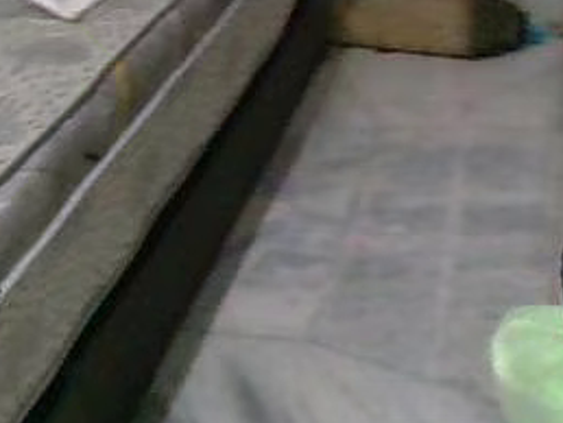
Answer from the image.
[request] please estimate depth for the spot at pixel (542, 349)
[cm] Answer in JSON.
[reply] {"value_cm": 83.3}
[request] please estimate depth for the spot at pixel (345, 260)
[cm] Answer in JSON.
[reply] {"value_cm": 126.8}
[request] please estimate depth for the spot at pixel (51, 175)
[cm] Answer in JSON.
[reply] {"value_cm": 78.0}
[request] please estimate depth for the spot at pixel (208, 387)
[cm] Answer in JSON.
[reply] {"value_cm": 108.0}
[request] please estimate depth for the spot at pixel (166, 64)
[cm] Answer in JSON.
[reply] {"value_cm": 98.6}
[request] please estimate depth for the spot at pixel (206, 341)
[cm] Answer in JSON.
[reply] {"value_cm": 114.1}
